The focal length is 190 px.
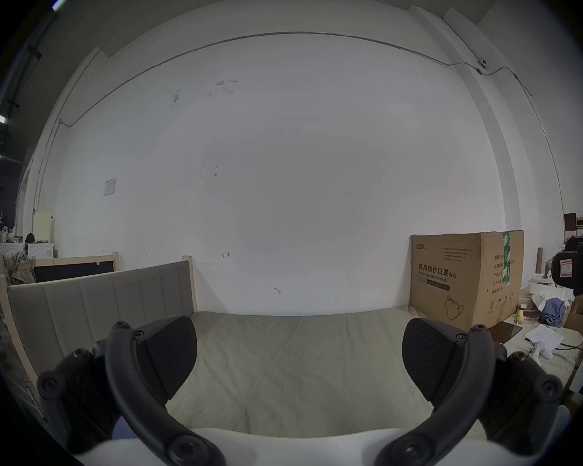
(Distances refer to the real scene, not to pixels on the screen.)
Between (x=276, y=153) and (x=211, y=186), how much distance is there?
0.498 meters

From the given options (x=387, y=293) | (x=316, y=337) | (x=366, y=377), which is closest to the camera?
(x=366, y=377)

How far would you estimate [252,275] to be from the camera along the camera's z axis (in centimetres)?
116.0

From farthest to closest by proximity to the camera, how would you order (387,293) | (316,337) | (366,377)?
(387,293) → (316,337) → (366,377)

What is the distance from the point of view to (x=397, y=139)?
1.132 metres

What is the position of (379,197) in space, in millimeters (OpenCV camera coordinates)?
(591, -237, 1137)

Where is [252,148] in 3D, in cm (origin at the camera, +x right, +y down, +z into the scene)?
(-27.3, -58.2, 118.5)

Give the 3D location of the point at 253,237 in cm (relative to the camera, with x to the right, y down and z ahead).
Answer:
(-24.1, 3.0, 116.8)

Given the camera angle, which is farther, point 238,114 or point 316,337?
point 238,114

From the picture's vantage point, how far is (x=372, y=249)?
113.3cm

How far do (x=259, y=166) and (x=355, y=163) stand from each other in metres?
0.652

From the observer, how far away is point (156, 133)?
4.043ft

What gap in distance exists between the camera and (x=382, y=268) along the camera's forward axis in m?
1.126

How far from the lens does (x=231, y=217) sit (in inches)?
46.37

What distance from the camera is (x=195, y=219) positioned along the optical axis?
1188mm

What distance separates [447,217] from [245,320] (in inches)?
64.00

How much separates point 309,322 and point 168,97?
2.291m

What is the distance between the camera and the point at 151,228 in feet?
3.941

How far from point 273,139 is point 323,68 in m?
0.878

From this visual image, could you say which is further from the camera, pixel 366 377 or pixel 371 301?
pixel 371 301

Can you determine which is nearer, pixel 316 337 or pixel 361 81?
pixel 316 337

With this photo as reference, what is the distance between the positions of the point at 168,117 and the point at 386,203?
1.962 metres

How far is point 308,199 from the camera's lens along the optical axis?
1.159m
